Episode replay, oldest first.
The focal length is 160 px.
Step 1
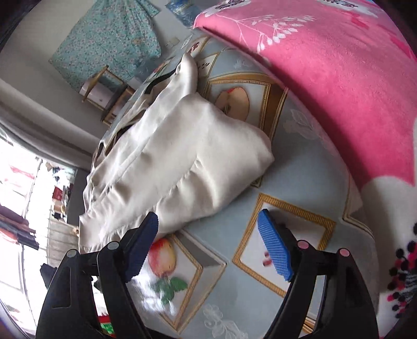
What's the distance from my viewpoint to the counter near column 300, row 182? 3.9 inches
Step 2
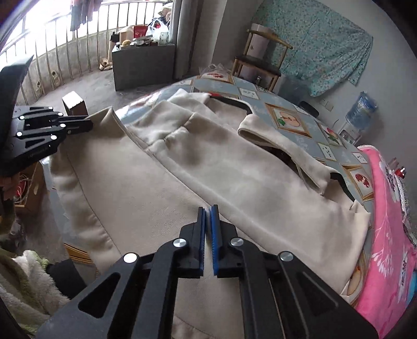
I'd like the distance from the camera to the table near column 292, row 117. 16.4 inches
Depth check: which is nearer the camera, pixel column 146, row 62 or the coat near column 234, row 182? the coat near column 234, row 182
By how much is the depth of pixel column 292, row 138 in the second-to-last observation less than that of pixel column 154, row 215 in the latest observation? 1.2 inches
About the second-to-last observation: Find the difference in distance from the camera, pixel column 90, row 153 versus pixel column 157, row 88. 49.0 inches
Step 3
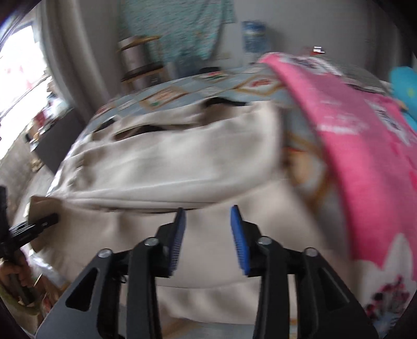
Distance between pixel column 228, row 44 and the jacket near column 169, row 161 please 73.9 inches
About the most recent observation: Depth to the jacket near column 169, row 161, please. 9.2 inches
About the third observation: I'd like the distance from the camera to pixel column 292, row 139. 8.8 inches
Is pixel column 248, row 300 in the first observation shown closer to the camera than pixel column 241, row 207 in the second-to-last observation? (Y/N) Y
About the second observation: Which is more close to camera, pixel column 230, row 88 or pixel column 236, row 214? pixel column 236, row 214
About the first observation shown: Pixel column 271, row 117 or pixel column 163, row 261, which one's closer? pixel column 271, row 117
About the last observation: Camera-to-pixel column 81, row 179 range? 9.4 inches
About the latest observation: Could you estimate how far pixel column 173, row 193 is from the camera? 6.9 inches
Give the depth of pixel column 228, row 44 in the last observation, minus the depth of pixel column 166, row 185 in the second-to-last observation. 48.1 inches
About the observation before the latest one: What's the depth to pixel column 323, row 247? 6.3 inches
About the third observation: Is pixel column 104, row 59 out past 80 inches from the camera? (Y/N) N
